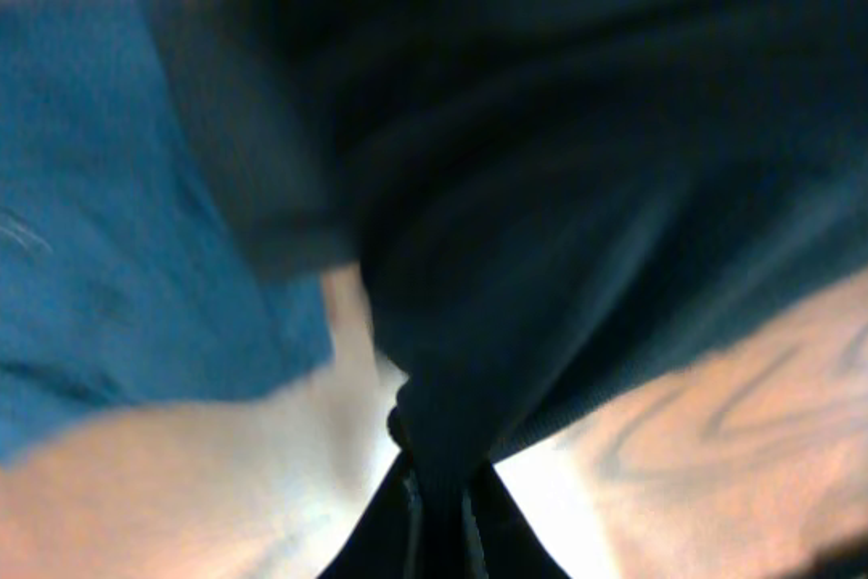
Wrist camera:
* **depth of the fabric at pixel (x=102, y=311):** 28.8 cm.
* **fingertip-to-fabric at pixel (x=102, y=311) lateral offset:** Left: 18.9 cm.
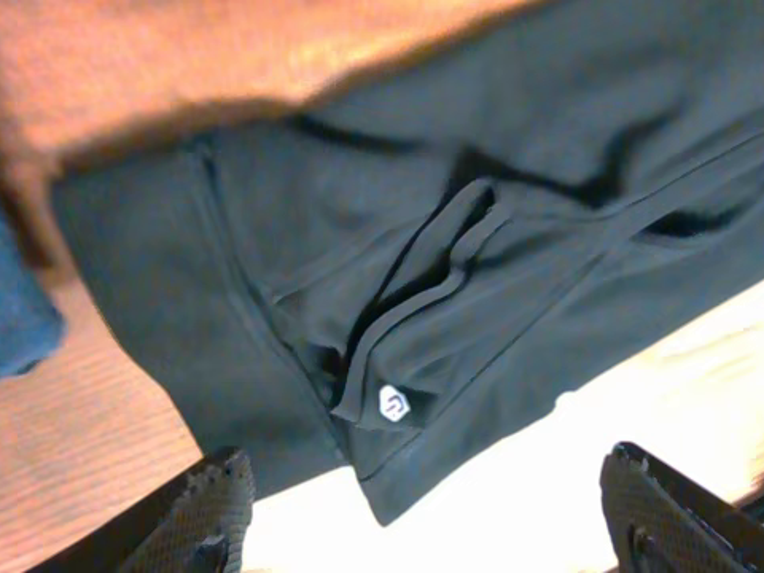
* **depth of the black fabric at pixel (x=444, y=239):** 26.4 cm.
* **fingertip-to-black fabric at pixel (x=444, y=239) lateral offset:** Right: 0.9 cm.
